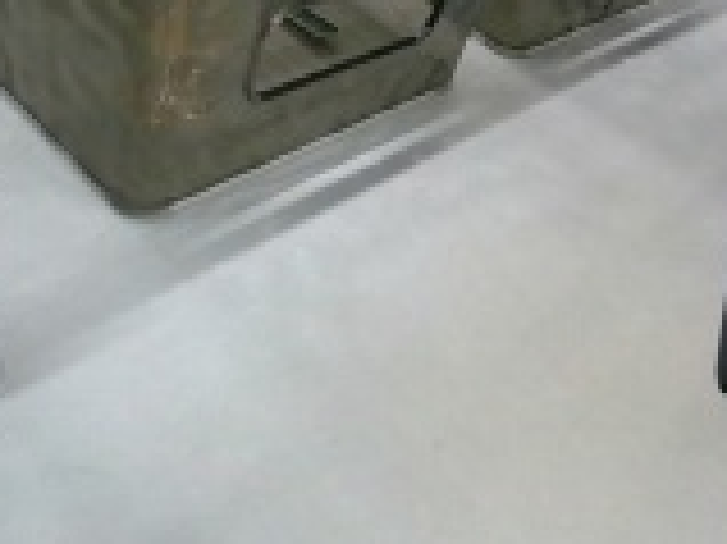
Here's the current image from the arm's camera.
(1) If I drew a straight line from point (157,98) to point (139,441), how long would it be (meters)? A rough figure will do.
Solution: Approx. 0.09m
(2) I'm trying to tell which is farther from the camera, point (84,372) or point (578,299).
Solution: Point (578,299)
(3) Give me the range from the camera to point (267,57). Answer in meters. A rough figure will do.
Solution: Approx. 0.35m
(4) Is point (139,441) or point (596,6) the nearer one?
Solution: Point (139,441)
